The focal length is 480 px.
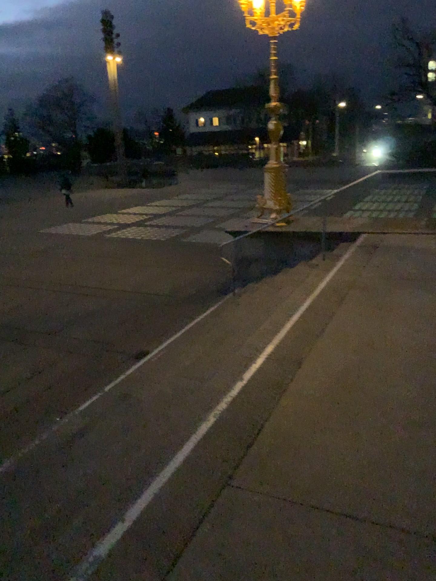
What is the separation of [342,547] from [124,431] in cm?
180

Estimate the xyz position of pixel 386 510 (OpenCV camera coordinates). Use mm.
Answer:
(701, 940, 2006)

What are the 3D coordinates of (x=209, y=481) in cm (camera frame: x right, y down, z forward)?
(-4, 92, 225)

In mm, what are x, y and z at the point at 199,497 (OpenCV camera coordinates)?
(-76, 947, 2152)

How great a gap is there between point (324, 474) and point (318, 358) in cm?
124

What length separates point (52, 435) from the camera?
13.3 feet

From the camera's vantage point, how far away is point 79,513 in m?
2.31

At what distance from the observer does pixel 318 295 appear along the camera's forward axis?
15.6 feet

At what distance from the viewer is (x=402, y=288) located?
466 centimetres

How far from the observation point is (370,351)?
3.44m

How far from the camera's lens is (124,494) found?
91.0 inches

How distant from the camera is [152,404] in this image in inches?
141

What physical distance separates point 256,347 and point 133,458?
1.44m

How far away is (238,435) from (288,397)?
492mm

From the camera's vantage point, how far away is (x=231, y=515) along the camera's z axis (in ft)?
6.68

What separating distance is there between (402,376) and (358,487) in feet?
3.63

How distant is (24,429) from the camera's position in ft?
15.4
